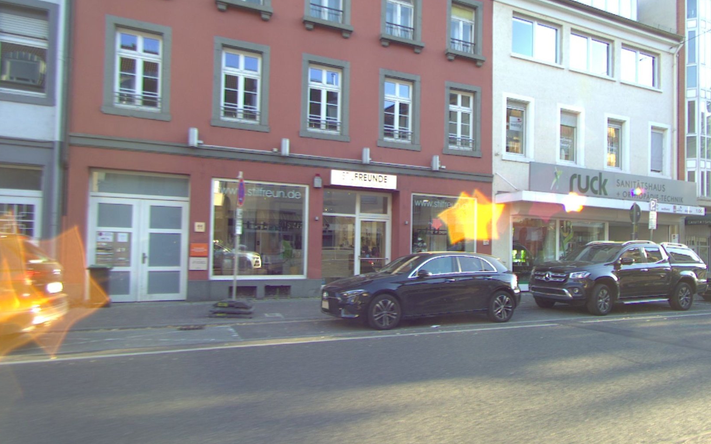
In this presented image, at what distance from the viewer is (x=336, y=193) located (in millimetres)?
12789

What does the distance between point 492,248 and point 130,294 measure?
1069 cm

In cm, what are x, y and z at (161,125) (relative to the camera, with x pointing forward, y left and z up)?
(1061, 471, 226)

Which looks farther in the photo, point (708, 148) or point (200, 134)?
point (708, 148)

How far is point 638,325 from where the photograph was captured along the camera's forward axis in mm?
8838

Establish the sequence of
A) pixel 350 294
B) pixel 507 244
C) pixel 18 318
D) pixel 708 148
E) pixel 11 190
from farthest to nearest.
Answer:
1. pixel 708 148
2. pixel 507 244
3. pixel 11 190
4. pixel 350 294
5. pixel 18 318

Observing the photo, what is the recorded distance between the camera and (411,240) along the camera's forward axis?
15148mm

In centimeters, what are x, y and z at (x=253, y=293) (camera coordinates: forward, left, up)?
(1122, 264, -179)

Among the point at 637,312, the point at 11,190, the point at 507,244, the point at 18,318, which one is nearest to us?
the point at 18,318

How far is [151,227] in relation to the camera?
35.3 ft

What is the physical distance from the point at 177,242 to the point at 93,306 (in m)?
2.26

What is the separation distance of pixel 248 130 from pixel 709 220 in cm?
1786

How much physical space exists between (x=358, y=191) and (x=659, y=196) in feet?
37.7

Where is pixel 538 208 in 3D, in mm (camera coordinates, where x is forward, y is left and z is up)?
(14332, -6219, 421)

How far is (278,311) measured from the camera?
33.4 ft

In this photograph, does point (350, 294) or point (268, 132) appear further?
point (268, 132)

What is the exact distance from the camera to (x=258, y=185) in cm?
1167

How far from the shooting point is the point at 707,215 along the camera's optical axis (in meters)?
16.9

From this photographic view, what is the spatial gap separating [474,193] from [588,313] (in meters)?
5.22

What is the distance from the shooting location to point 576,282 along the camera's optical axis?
32.9 feet

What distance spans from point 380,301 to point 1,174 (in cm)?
961

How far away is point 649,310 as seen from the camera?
37.9 feet

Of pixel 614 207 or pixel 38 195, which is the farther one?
pixel 614 207
